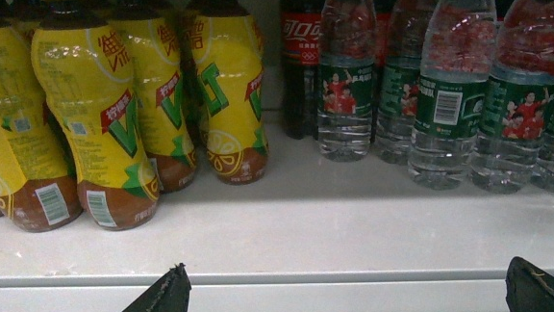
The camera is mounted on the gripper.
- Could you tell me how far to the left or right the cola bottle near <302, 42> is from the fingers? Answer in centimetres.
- 1.6 cm to the left.
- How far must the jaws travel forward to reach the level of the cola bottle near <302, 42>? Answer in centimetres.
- 41.1 cm.
